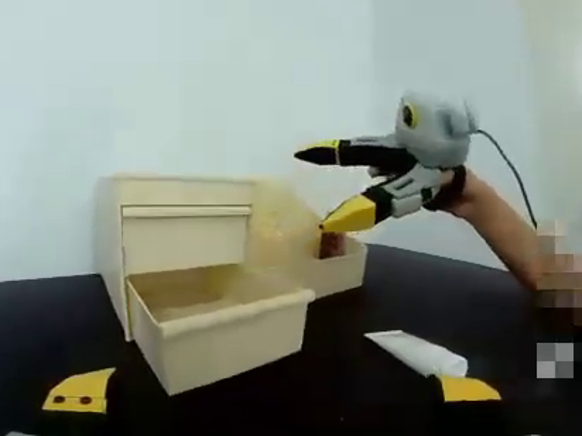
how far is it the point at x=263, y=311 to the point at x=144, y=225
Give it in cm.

approximately 12.1 cm

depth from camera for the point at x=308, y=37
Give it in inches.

approximately 24.4 in

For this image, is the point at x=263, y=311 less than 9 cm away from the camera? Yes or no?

no

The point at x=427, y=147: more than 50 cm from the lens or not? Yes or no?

no

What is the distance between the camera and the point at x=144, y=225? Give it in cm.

approximately 22.7 cm

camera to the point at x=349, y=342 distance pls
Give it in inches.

approximately 10.5 in

